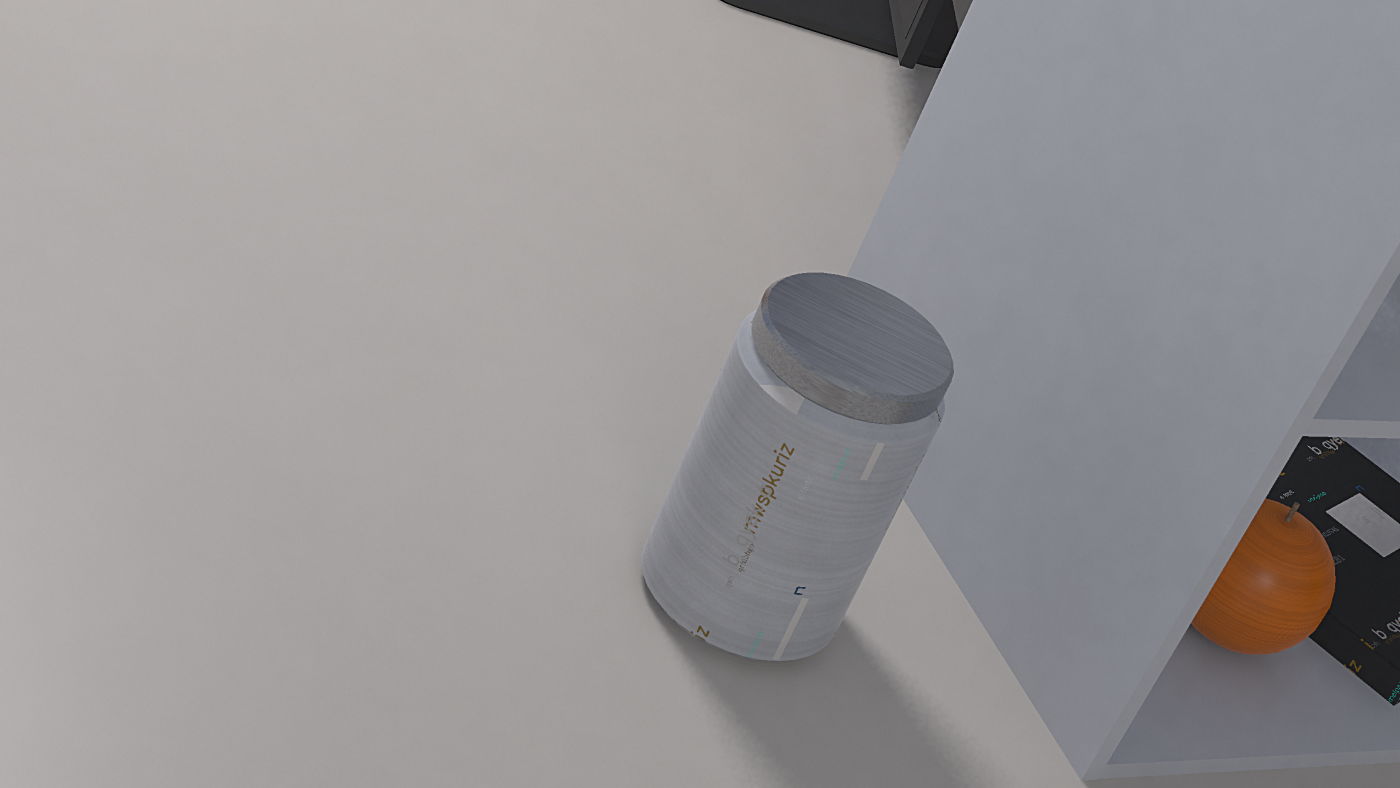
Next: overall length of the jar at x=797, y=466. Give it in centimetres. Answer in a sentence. The object referred to as the jar at x=797, y=466 is roughly 16.2 cm long.
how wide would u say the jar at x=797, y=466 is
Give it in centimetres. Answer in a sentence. The jar at x=797, y=466 has a width of 8.7 cm.
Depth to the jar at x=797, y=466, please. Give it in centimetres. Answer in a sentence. The scene depth at the jar at x=797, y=466 is 105.8 cm.
